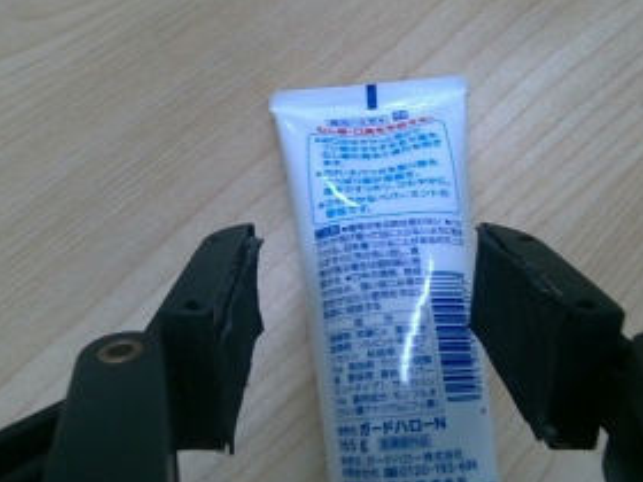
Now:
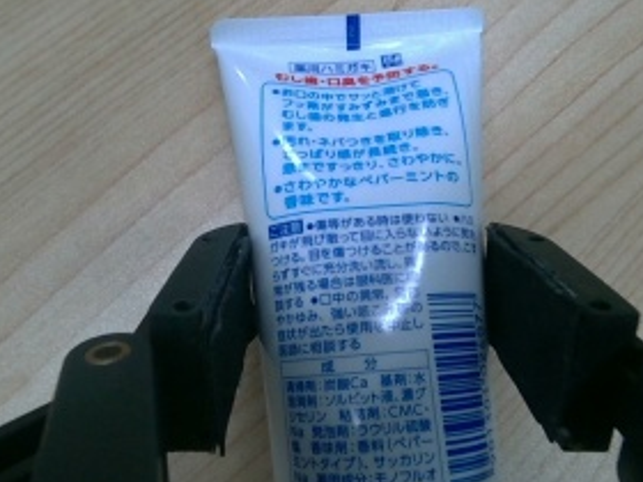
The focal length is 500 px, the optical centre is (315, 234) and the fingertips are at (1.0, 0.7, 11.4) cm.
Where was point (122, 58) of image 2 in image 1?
[206, 121]
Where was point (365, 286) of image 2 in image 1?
[383, 267]
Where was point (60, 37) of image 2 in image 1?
[162, 108]
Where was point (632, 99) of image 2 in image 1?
[583, 138]
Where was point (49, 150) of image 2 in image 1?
[154, 187]
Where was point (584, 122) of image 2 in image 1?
[547, 155]
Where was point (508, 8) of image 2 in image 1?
[486, 75]
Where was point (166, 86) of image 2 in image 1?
[238, 139]
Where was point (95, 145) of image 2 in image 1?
[186, 183]
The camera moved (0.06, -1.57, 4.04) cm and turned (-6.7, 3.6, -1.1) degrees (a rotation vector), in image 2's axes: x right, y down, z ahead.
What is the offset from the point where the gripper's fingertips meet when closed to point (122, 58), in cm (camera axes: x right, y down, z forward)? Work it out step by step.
Same point in image 1: (206, 121)
Lens distortion: small
Without the rotation = (206, 121) rotated by (6.7, -3.6, 1.1) degrees = (171, 53)
Parallax in x = 171 − 122 = 49 px
Pixels from centre = 171 − 315 = -144 px
Depth = (focal length × move right − pixels from centre × move ahead) ÷ parallax = (500 × 0.06 − (-144) × 4.04) ÷ 49 = (30 − (-581.76)) ÷ 49 = 611.76 ÷ 49 = 12.5 cm
Right of the camera = (x − centre x) × depth ÷ focal length = (122 − 315) × 12.5 ÷ 500 = -4.8 cm
Down from the camera = (y − centre y) × depth ÷ focal length = (58 − 234) × 12.5 ÷ 500 = -4.4 cm
Offset = (right, down, depth) − fingertips = (-4.8, -4.4, 12.5) − (1.0, 0.7, 11.4) = (-5.8, -5.1, 1.1) cm
If I closed now, would that point be between the fingertips? no
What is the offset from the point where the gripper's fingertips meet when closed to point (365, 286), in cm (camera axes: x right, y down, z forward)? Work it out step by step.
Same point in image 1: (383, 267)
Lens distortion: small
Without the rotation = (383, 267) rotated by (6.7, -3.6, 1.1) degrees = (351, 209)
Parallax in y = 209 − 286 = -77 px
Pixels from centre = 209 − 234 = -25 px
Depth = (focal length × move down − pixels from centre × move ahead) ÷ parallax = (500 × (-1.57) − (-25) × 4.04) ÷ (-77) = (-785 − (-101)) ÷ (-77) = -684 ÷ (-77) = 8.9 cm
Right of the camera = (x − centre x) × depth ÷ focal length = (365 − 315) × 8.9 ÷ 500 = 0.9 cm
Down from the camera = (y − centre y) × depth ÷ focal length = (286 − 234) × 8.9 ÷ 500 = 0.9 cm
Offset = (right, down, depth) − fingertips = (0.9, 0.9, 8.9) − (1.0, 0.7, 11.4) = (-0.1, 0.2, -2.5) cm
If I closed now, would that point be between the fingertips? yes
